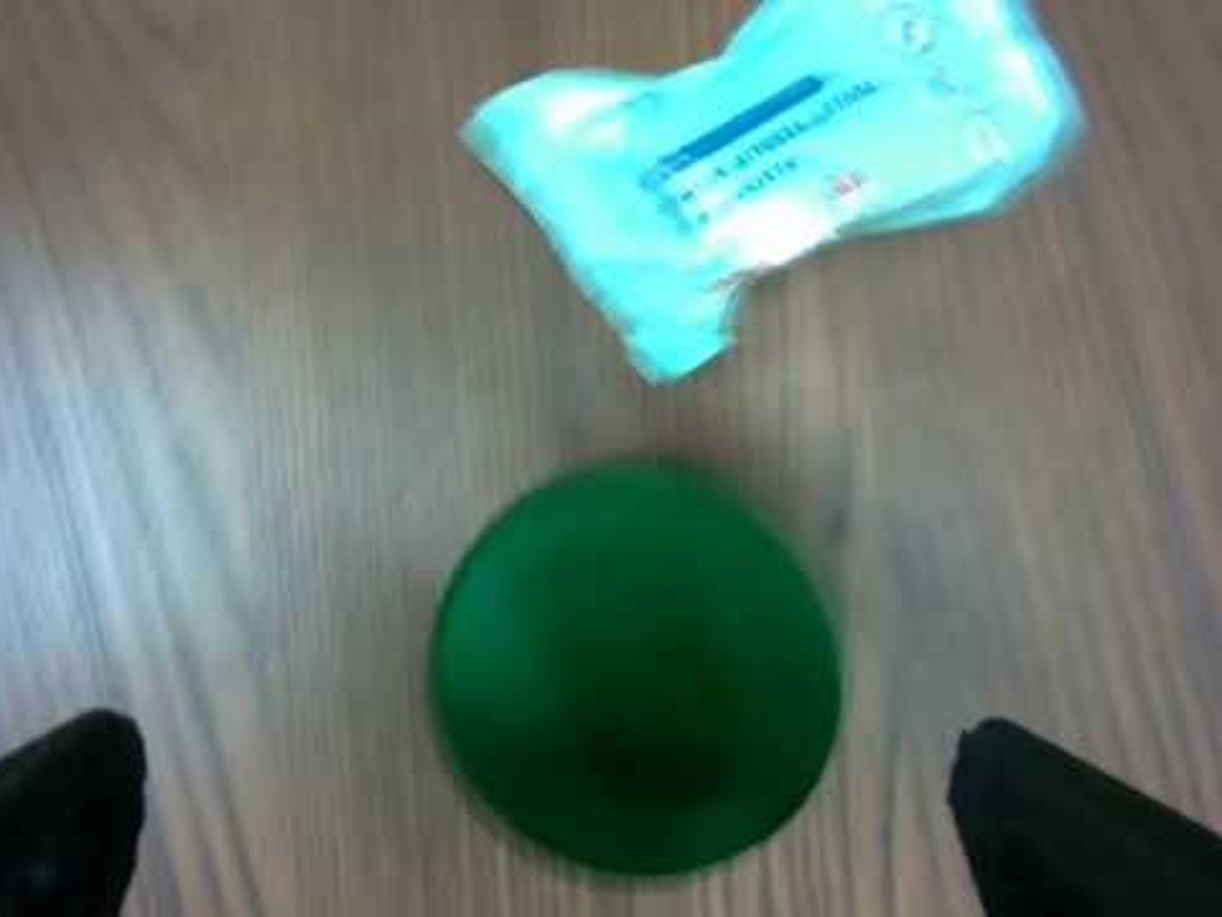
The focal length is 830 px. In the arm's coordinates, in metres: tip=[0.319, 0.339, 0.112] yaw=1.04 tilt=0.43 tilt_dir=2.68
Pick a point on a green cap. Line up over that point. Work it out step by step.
Green cap: pixel (635, 668)
Spot straight below the gripper: (574, 681)
Error right in the image ≈ 0.009 m
Error up in the image ≈ 0.002 m
Image right, in the arm's axes = (cos(yaw), sin(yaw)) = (cos(1.04), sin(1.04)) = (0.506, 0.862)
Image up, in the arm's axes = (-sin(yaw), cos(yaw)) = (-0.862, 0.506)
Move = error right * image right + error up * image up = 0.009 * (0.506, 0.862) + 0.002 * (-0.862, 0.506) = (0.003, 0.009) m
Target = tip + move = (0.319, 0.339) + (0.003, 0.009) = (0.322, 0.348) m
Length of the move = sqrt(0.003^2 + 0.009^2) = 0.009 m
Lined up before the move (within 0.02 m)? 0.009 < 0.02, so yes
